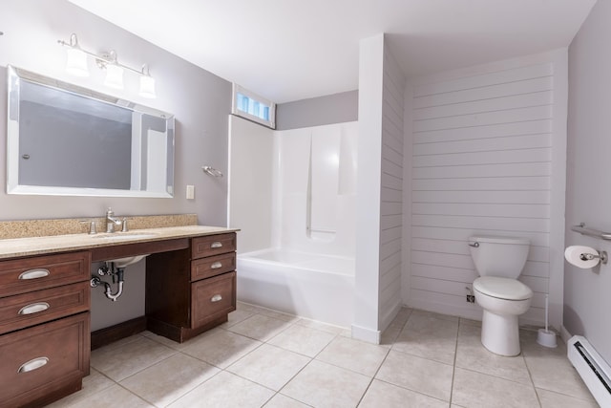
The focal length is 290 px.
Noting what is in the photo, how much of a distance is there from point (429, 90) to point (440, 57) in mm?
356

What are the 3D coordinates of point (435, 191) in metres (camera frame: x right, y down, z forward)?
(1.24, -0.12, 2.75)

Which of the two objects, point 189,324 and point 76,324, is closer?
point 76,324

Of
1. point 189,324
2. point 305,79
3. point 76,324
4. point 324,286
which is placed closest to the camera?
point 76,324

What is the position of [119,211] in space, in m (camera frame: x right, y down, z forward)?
(-1.33, 0.05, 2.08)

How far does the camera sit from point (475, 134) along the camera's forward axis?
8.49ft

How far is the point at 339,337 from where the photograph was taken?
7.17 feet

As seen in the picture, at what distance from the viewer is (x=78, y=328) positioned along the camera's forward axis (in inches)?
56.6

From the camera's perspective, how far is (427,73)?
274 cm

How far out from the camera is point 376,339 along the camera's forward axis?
210 centimetres

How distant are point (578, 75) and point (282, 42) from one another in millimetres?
2151

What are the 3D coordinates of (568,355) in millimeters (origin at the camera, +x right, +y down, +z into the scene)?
(1663, 960, 1828)

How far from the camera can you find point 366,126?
217 cm

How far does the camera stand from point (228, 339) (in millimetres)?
2121

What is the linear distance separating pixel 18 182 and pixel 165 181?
0.87 metres

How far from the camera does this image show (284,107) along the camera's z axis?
3.67 m

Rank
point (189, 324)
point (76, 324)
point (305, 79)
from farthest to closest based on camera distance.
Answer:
point (305, 79)
point (189, 324)
point (76, 324)

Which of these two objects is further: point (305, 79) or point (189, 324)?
point (305, 79)

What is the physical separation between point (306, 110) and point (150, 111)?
1.80 m

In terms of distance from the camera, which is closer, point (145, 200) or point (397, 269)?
point (145, 200)

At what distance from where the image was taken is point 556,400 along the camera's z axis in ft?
4.93

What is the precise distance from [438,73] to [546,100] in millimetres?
889

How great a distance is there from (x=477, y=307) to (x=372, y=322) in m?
1.13
